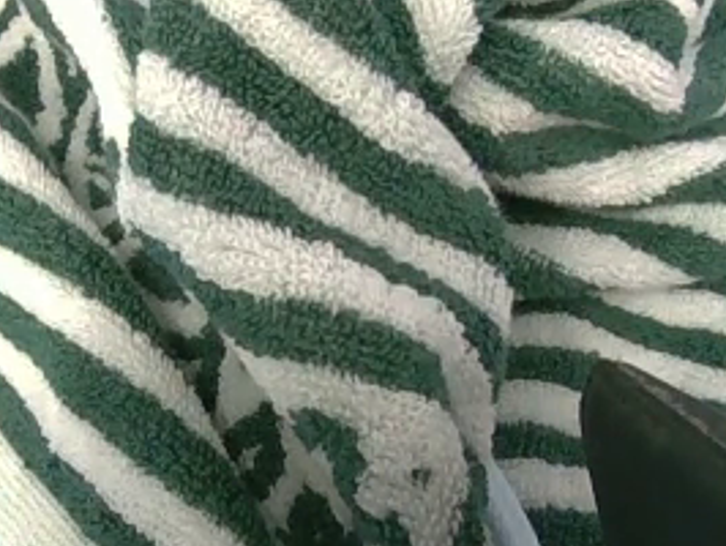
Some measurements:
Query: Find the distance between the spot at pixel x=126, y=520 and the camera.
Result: 16.1 centimeters.
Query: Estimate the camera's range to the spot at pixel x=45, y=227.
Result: 17.8 centimeters.
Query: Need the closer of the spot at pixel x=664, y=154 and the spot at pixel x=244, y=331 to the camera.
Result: The spot at pixel x=244, y=331.
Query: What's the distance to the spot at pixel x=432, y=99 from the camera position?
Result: 17.4 centimeters.
